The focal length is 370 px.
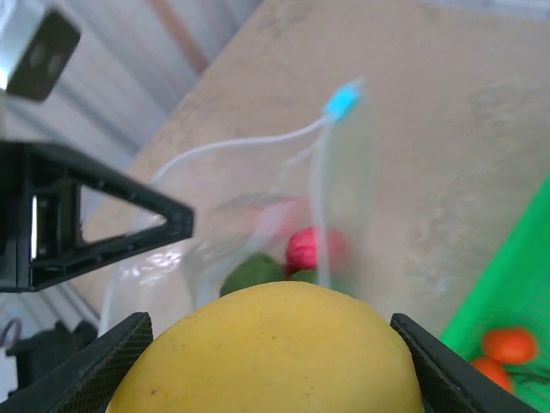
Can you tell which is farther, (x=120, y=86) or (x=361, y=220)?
(x=120, y=86)

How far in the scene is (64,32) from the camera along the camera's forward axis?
153mm

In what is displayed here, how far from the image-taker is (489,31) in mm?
541

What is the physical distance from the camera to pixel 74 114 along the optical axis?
621 millimetres

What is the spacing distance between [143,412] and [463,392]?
0.193 feet

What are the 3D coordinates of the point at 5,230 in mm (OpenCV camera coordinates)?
(-120, 11, 159)

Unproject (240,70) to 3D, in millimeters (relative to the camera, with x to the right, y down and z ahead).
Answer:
(-63, -250, 676)

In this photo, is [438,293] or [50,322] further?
[50,322]

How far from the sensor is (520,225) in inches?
13.12

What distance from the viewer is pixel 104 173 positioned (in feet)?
0.551

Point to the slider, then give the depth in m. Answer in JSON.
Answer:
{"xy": [340, 102], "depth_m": 0.155}

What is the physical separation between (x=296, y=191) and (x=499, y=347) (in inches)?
11.80

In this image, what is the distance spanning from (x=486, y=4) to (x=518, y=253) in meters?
0.434

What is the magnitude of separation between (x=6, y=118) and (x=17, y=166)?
0.503m

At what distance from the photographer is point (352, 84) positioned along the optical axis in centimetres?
58.1

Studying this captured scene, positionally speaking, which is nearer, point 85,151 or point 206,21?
point 85,151

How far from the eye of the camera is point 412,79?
54.9 cm

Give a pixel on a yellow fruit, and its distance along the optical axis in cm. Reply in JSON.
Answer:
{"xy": [266, 361], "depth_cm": 7.4}

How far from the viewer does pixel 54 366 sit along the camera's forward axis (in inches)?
15.27
